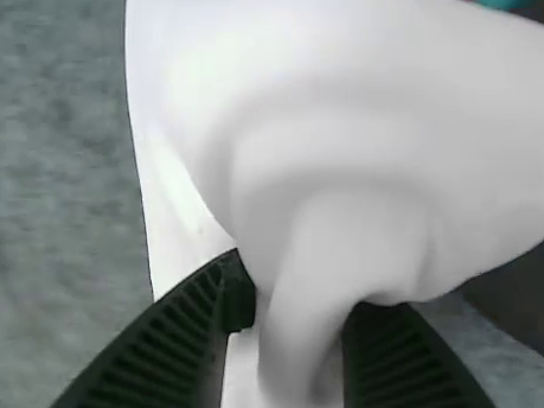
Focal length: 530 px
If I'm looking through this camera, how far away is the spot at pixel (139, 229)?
approx. 28.0 centimeters
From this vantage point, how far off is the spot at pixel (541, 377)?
approx. 27.3 centimeters
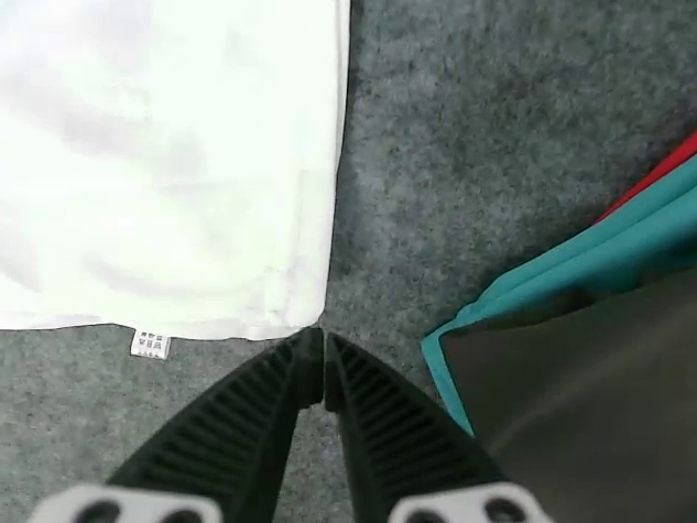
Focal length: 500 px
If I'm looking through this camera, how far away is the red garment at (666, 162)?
approx. 17.2 centimeters
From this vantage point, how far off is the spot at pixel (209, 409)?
approx. 9.8 centimeters
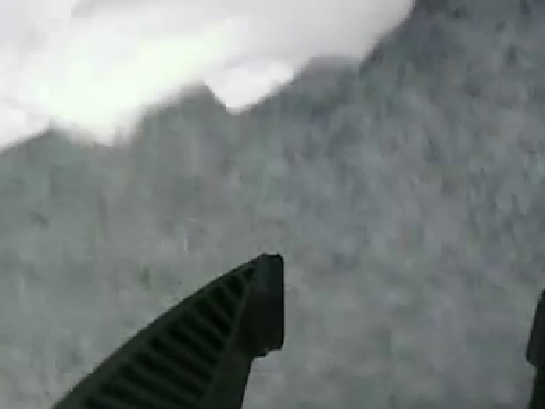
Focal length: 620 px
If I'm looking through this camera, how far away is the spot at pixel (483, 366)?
approx. 22.2 centimeters
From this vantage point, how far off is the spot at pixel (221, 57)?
approx. 15.6 centimeters
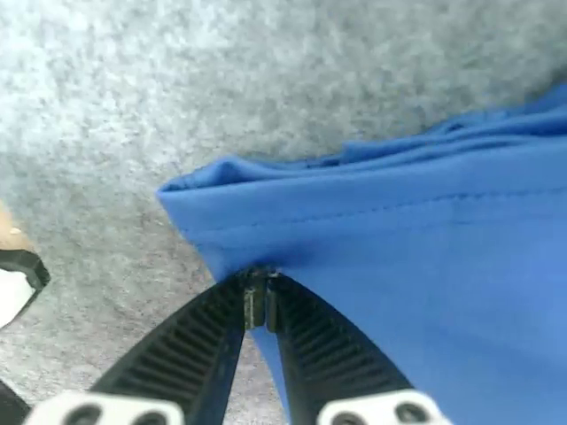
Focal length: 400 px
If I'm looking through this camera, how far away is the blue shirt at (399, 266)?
approx. 12.5 centimeters
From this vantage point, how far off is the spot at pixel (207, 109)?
approx. 10.4 centimeters
